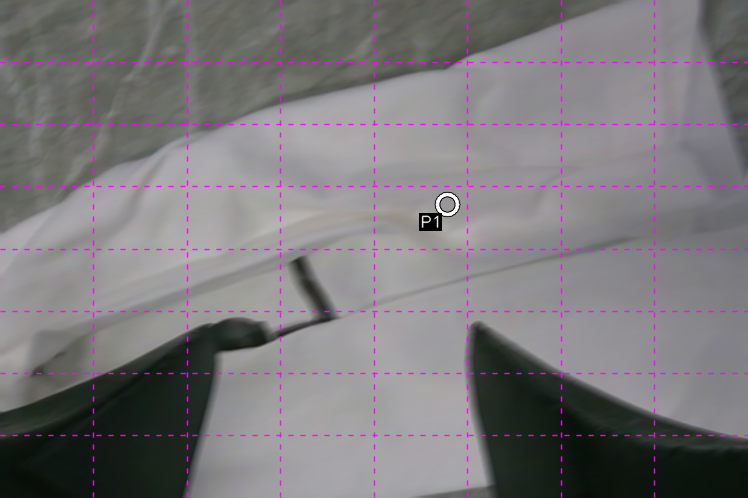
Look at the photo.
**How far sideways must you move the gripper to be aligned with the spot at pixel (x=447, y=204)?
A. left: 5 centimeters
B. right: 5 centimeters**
B

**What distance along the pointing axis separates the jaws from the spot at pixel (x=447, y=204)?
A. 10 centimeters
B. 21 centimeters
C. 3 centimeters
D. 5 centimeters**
A

